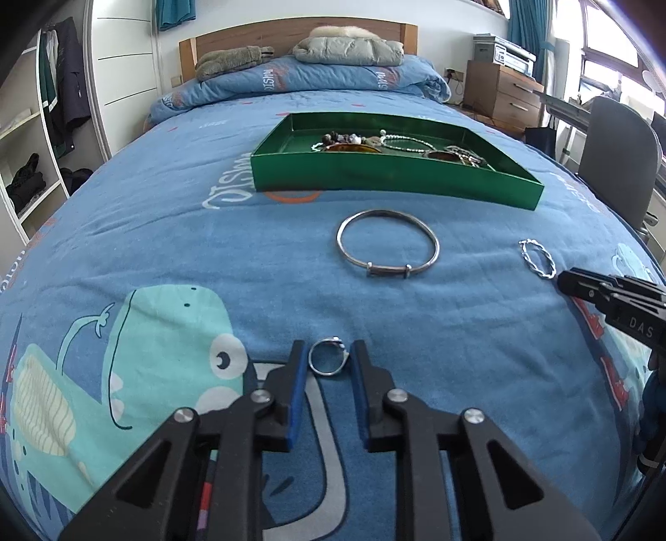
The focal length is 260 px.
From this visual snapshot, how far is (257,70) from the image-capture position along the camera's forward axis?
0.881 m

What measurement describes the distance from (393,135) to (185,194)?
1.020 ft

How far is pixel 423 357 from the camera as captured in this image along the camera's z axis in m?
0.118

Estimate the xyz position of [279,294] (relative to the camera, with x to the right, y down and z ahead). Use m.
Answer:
(-0.029, 0.008, 0.144)

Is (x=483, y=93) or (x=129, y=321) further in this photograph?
(x=483, y=93)

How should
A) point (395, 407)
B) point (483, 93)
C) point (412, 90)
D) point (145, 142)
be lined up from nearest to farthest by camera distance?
point (395, 407), point (145, 142), point (412, 90), point (483, 93)

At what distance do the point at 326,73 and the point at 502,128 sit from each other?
1.244 m

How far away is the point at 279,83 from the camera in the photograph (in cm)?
91.5

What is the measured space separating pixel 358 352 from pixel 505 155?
0.325 m

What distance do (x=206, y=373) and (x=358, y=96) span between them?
40.68 inches

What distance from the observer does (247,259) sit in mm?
162

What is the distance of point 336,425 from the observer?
3.93 inches

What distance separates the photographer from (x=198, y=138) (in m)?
0.409

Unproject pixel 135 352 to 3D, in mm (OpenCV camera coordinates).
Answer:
(-117, 44, 117)

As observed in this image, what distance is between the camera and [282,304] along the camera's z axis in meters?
0.140

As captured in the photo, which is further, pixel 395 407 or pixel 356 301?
pixel 356 301

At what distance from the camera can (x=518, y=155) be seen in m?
0.390

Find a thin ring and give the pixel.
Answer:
[326,358]
